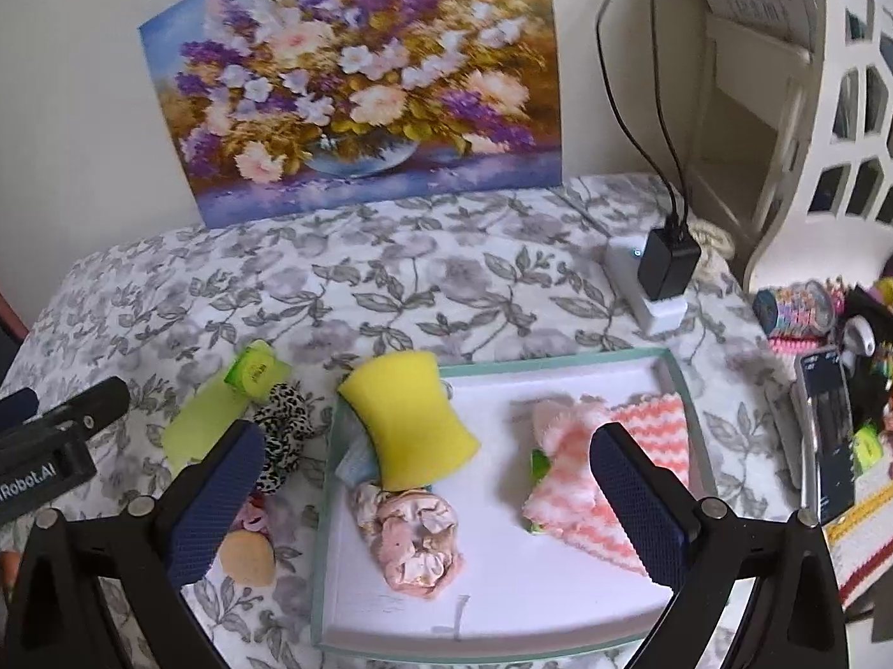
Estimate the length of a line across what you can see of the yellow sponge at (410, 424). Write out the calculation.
Physical size ≈ 9.6 cm
Endpoints: (378, 357), (436, 479)
Size in pixels = √((436 − 378)² + (479 − 357)²) = 135 px
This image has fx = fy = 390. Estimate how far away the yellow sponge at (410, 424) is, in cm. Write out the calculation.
Depth = focal length × physical size ÷ size in pixels = 390 × 9.6 ÷ 135 = 27.7 cm
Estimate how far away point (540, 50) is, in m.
0.401
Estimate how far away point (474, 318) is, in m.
0.391
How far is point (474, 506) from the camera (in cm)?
26.7
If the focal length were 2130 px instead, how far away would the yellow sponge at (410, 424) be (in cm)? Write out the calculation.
Depth = focal length × physical size ÷ size in pixels = 2130 × 9.6 ÷ 135 = 151.5 cm
